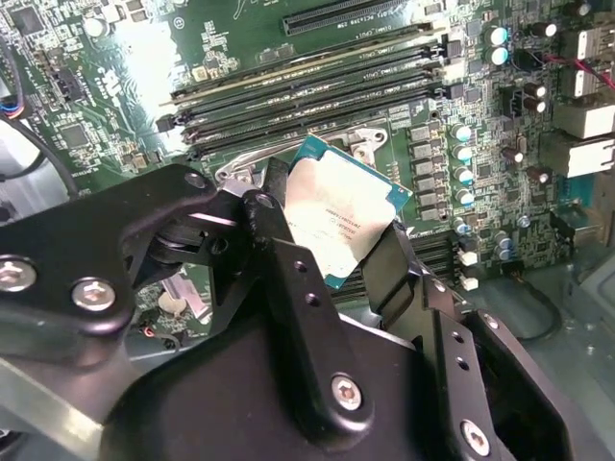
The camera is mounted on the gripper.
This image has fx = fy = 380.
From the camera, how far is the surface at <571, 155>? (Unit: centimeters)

The depth is 19.4 centimeters.

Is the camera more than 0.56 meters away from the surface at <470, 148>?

No

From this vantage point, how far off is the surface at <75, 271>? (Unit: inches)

The camera is 2.4 inches from the surface at <75, 271>.

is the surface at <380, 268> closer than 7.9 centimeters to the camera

No

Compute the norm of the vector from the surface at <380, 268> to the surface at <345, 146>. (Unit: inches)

~3.9 inches

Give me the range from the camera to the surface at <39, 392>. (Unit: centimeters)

Its depth is about 5.3 centimeters.

